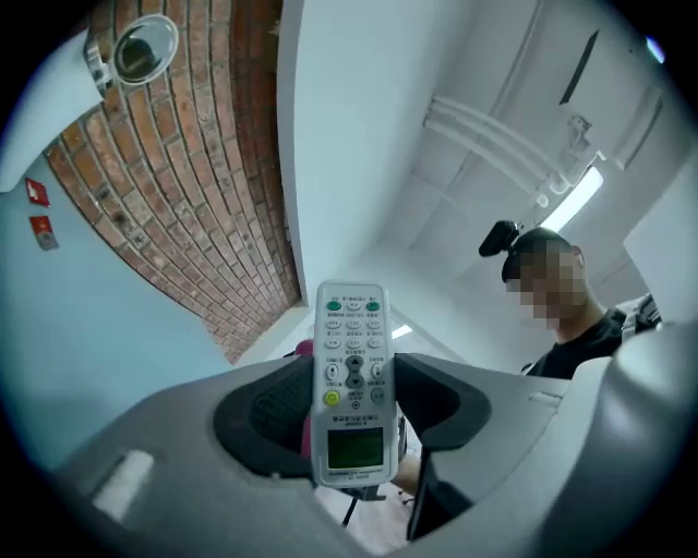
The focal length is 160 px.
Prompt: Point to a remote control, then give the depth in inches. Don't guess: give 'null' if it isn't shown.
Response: (352, 381), 3 inches

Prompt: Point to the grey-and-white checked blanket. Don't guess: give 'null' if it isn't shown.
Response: null

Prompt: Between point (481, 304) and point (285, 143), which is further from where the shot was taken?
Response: point (481, 304)

